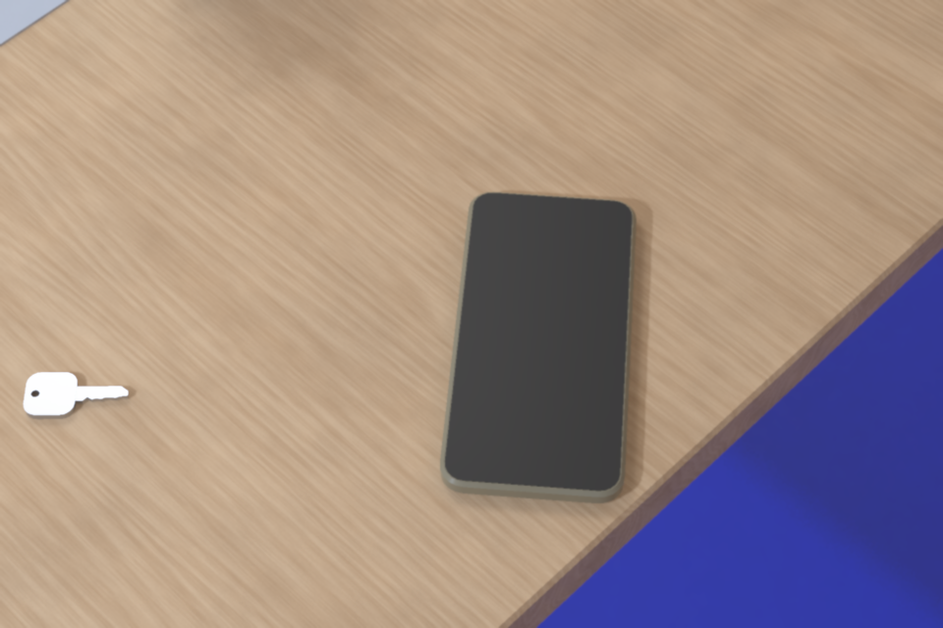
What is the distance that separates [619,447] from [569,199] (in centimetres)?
13.2

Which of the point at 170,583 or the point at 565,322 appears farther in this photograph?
the point at 565,322

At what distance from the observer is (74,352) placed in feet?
2.631

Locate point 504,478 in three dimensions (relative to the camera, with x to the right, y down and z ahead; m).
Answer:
(0.013, 0.066, 0.756)

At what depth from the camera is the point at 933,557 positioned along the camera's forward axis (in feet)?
5.199

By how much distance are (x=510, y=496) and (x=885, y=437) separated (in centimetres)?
96.5

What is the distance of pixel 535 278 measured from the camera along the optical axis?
0.816 m

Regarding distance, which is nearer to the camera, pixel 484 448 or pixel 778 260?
pixel 484 448

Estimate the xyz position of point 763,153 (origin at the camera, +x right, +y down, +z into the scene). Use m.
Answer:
(0.136, -0.074, 0.869)

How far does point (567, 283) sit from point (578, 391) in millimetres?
57

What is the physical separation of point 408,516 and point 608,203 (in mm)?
179

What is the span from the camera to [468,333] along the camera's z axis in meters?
0.798

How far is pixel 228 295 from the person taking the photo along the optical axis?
2.690 feet

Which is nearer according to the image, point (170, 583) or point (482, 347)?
point (170, 583)

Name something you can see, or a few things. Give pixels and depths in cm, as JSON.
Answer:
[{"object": "phone", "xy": [541, 349], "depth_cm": 79.3}]

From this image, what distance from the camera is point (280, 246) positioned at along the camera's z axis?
83.6cm

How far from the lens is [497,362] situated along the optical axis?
78.9 cm

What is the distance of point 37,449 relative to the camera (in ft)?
2.536
